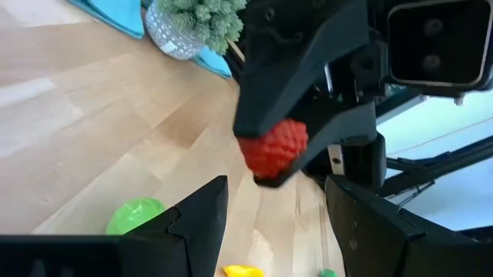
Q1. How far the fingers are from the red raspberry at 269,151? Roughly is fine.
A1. 0.02 metres

